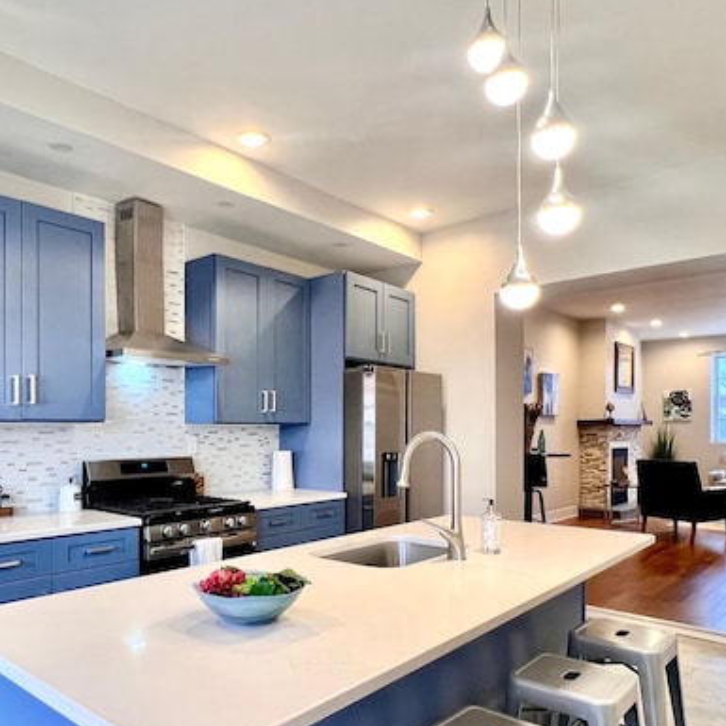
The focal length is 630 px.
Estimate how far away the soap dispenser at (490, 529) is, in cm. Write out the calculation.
Opposite edges: (491, 498), (490, 554)
True size ≈ 20.7 cm
Size in the image = √((491 − 490)² + (554 − 498)²) = 56 px
Distance = focal length × true size ÷ size in the image = 630 × 20.7 ÷ 56 = 232.9 cm
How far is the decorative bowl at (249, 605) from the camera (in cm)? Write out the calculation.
Opposite edges: (196, 592), (302, 591)
True size ≈ 24.0 cm
Size in the image = √((302 − 196)² + (592 − 591)²) = 106 px
Distance = focal length × true size ÷ size in the image = 630 × 24.0 ÷ 106 = 142.6 cm
